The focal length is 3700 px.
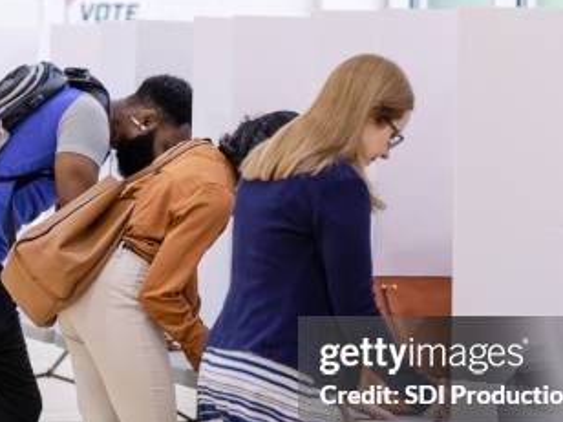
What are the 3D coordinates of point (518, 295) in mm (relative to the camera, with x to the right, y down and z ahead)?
(421, 150, 6590)

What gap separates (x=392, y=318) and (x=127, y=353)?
65 centimetres

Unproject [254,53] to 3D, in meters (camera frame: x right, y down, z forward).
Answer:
(-0.06, -0.34, 8.10)

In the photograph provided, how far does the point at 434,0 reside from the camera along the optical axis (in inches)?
498

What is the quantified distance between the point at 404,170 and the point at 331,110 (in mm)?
1510

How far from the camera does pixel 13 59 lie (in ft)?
35.5

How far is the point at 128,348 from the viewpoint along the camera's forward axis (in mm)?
7147

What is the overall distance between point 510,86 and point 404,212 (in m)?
1.01

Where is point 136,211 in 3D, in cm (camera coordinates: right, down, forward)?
(-28, 0, 708)

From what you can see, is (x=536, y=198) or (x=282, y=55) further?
(x=282, y=55)

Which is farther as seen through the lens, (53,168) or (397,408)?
(53,168)

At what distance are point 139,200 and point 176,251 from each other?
24 centimetres

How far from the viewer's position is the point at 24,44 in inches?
426

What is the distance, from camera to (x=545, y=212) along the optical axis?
6596 mm

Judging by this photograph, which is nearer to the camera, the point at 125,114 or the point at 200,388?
the point at 200,388

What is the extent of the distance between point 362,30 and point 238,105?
0.57m

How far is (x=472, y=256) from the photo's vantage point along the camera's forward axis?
6547 mm

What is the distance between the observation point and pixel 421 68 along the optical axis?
756 cm

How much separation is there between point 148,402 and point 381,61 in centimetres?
135

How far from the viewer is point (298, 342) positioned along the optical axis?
608 cm

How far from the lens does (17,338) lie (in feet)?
26.6
